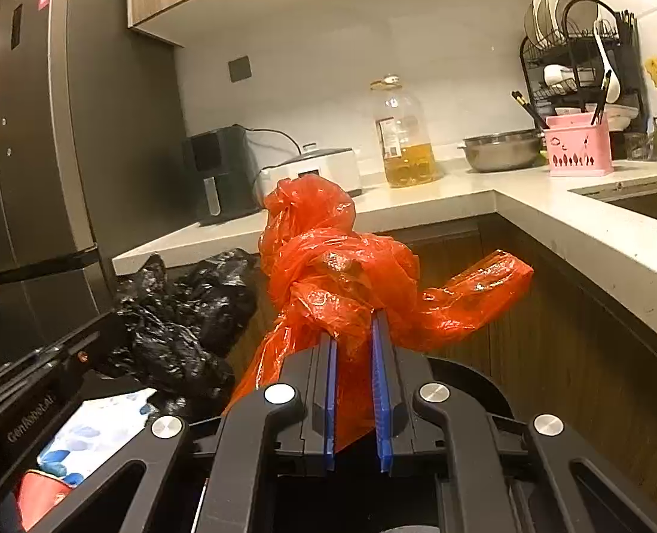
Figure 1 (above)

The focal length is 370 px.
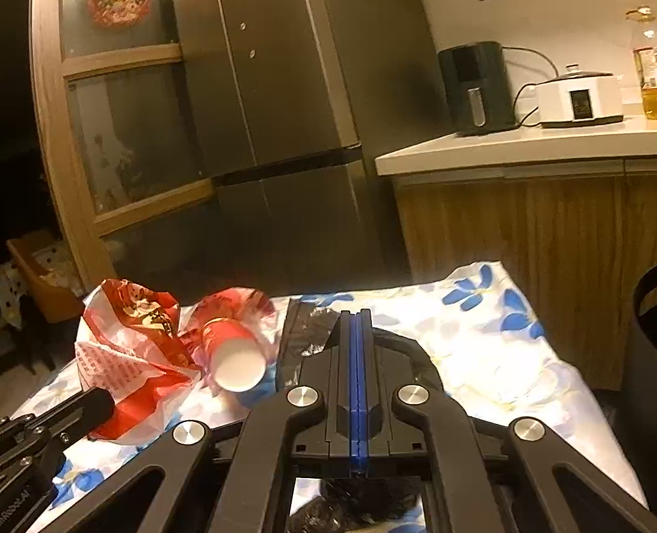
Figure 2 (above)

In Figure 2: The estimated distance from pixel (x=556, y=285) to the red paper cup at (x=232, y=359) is 789 mm.
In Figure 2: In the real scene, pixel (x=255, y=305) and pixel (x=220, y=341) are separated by 120 mm, point to point.
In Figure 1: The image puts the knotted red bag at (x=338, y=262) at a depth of 134 mm.
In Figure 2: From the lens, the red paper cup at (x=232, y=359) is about 318 mm away.
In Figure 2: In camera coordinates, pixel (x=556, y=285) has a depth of 780 mm.
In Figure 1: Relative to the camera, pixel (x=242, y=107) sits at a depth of 1277 mm.
